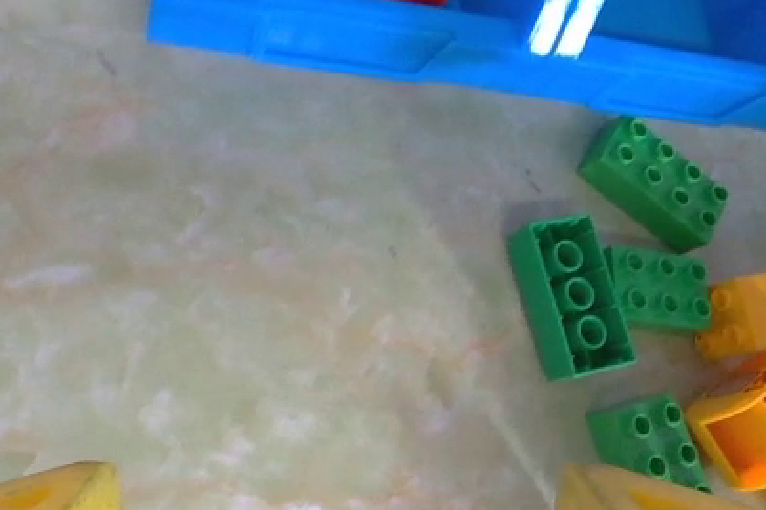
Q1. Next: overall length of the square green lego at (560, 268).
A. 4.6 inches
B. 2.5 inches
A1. B. 2.5 inches

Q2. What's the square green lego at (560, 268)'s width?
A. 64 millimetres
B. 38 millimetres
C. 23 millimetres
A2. B. 38 millimetres

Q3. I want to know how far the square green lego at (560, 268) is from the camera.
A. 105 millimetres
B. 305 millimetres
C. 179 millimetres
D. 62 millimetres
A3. B. 305 millimetres

